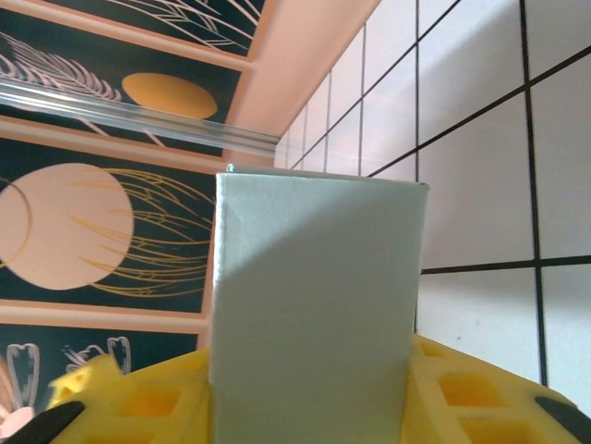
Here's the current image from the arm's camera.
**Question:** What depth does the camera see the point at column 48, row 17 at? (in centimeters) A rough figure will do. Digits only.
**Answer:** 52

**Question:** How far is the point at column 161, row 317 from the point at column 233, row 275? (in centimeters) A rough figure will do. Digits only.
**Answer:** 75

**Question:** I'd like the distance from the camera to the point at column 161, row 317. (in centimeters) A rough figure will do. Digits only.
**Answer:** 75

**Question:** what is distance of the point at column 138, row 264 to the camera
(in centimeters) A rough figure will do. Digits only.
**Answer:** 75

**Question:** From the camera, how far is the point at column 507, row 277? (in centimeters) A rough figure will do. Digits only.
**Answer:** 20

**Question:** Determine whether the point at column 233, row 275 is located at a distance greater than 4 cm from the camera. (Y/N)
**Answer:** Y

